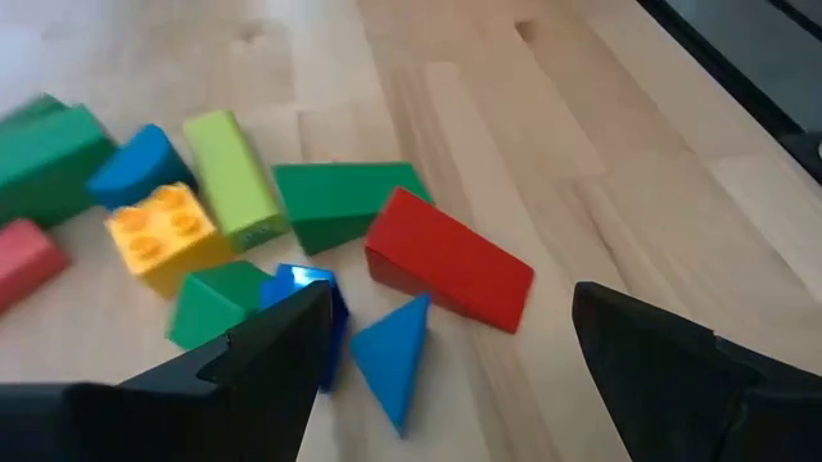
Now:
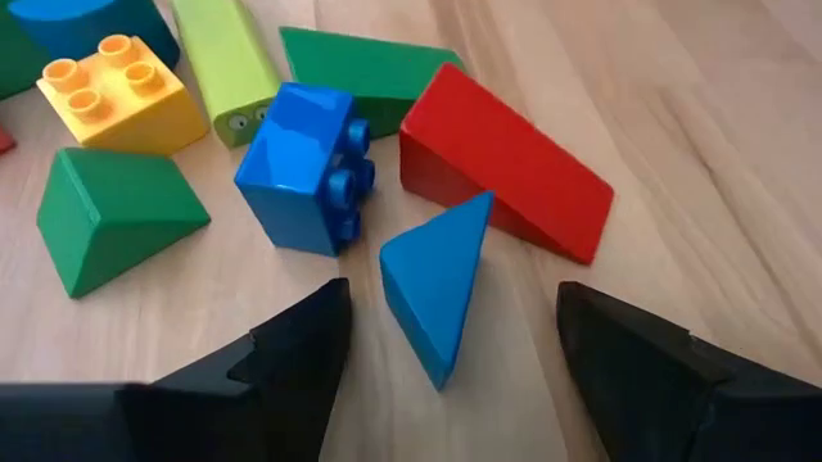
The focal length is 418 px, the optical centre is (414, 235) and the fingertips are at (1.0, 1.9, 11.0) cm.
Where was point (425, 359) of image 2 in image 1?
[389, 415]
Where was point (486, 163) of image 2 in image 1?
[431, 263]
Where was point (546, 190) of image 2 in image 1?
[478, 278]
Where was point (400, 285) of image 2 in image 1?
[365, 366]
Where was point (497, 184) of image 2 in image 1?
[440, 279]
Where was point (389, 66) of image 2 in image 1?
[358, 186]
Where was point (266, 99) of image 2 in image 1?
[265, 218]
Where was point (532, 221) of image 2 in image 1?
[468, 304]
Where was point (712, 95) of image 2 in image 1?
[613, 185]
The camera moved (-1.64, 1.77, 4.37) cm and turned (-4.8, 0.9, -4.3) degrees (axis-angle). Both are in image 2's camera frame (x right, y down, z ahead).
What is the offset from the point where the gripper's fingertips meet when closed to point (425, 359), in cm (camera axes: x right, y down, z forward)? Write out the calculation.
Same point in image 1: (389, 415)
Lens distortion: small
Corrected for the turn = (389, 415) rotated by (4.8, -0.9, 4.3) degrees = (372, 373)
Disparity in x = 372 - 425 = -53 px
Pixels from centre = 372 - 414 = -42 px
Depth = (focal length * move right - pixels from centre * move ahead) / disparity = (418 * (-1.64) - (-42) * 4.37) / (-53) = (-685.52 - (-183.54)) / (-53) = -501.98 / (-53) = 9.5 cm
Right of the camera = (x - centre x) * depth / focal length = (425 - 414) * 9.5 / 418 = 0.2 cm
Down from the camera = (y - centre y) * depth / focal length = (359 - 235) * 9.5 / 418 = 2.8 cm
Offset = (right, down, depth) - fingertips = (0.2, 2.8, 9.5) - (1.0, 1.9, 11.0) = (-0.8, 0.9, -1.5) cm
Between the fingers? yes
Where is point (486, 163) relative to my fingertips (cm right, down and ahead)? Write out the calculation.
Same point in image 1: (431, 263)
Lens distortion: small
Corrected for the turn = (431, 263) rotated by (4.8, -0.9, 4.3) degrees = (424, 229)
Disparity in y = 229 - 163 = 66 px
Pixels from centre = 229 - 235 = -6 px
Depth = (focal length * move down - pixels from centre * move ahead) / disparity = (418 * 1.77 - (-6) * 4.37) / 66 = (739.86 - (-26.22)) / 66 = 766.08 / 66 = 11.6 cm
Right of the camera = (x - centre x) * depth / focal length = (486 - 414) * 11.6 / 418 = 2.0 cm
Down from the camera = (y - centre y) * depth / focal length = (163 - 235) * 11.6 / 418 = -2.0 cm
Offset = (right, down, depth) - fingertips = (2.0, -2.0, 11.6) - (1.0, 1.9, 11.0) = (1.0, -3.9, 0.6) cm
Between the fingers? no
